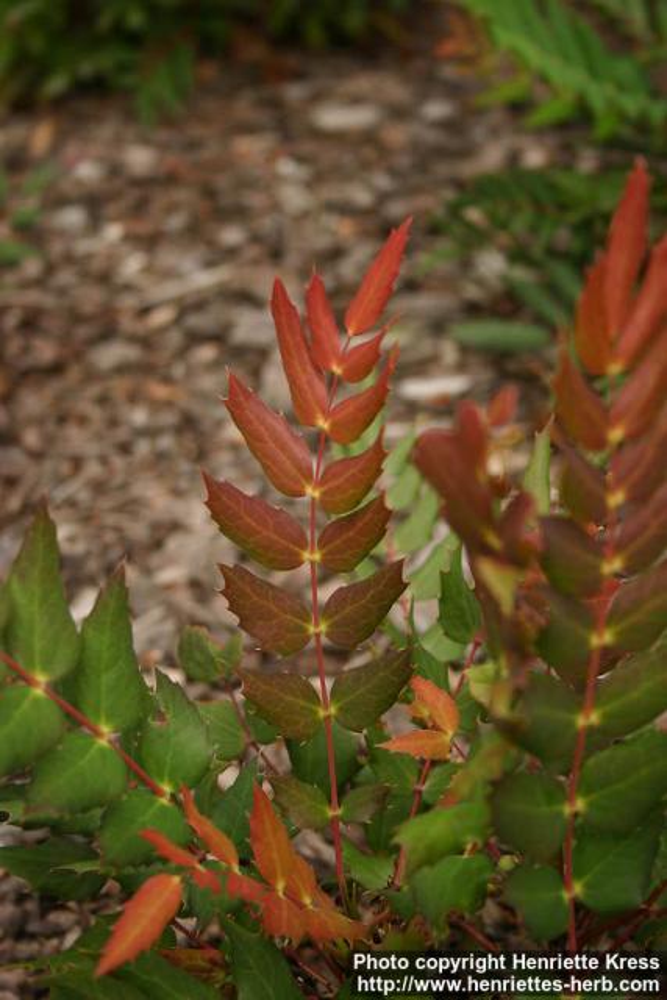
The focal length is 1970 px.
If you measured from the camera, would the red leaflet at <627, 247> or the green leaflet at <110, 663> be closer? red leaflet
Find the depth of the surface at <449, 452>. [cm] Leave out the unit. 51
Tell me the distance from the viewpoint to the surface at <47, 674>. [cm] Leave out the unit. 60
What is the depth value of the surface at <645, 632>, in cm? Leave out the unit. 56
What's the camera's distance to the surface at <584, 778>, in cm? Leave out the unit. 58
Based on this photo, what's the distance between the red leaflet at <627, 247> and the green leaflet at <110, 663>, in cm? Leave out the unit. 21
